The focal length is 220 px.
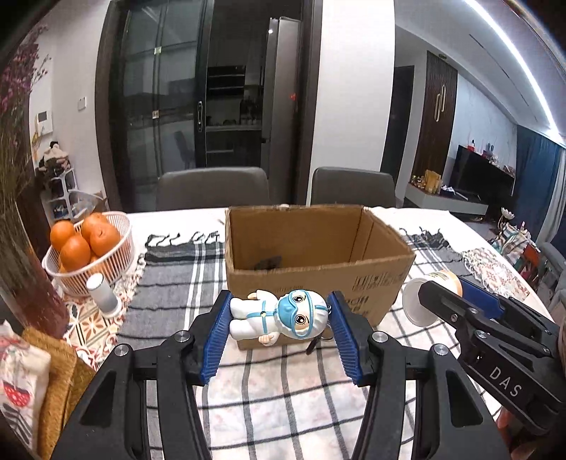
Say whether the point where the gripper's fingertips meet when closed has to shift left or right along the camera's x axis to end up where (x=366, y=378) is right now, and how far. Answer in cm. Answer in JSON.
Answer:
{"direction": "right", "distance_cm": 3.1}

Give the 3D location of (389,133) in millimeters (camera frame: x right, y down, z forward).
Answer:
(1624, -1603, 2672)

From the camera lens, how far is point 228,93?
2.659 metres

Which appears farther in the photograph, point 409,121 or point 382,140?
point 409,121

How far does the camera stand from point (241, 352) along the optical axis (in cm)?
27.5

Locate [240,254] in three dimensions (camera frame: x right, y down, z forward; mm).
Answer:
(-66, 24, 353)

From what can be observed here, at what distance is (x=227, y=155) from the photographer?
3119mm

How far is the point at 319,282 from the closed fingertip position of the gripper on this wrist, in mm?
98

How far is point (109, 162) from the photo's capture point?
117.6cm

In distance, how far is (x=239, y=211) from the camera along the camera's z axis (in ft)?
1.029

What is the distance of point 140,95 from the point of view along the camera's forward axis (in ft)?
3.333

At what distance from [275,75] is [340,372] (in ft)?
5.569

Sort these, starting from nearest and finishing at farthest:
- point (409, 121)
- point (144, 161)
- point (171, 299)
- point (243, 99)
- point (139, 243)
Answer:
point (171, 299) < point (139, 243) < point (144, 161) < point (409, 121) < point (243, 99)

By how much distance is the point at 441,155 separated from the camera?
7.444 feet

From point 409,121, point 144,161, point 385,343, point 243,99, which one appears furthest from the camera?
point 243,99

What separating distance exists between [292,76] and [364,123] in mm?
635

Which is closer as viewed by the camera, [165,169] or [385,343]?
[385,343]

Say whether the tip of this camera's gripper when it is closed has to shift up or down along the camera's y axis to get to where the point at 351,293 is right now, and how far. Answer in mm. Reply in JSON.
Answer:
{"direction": "down", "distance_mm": 27}

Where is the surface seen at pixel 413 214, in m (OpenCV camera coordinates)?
(0.509, -0.098, 0.722)

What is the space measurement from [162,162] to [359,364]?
167.2 cm

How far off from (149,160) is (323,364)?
5.408 feet

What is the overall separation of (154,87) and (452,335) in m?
1.848

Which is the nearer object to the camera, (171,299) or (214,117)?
(171,299)

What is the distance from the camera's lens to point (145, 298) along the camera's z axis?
329mm

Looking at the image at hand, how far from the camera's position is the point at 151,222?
559 mm

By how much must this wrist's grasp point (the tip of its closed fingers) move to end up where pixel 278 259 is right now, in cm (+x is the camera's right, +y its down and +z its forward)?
(-0.3, -0.2, 24.3)

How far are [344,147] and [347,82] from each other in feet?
1.605
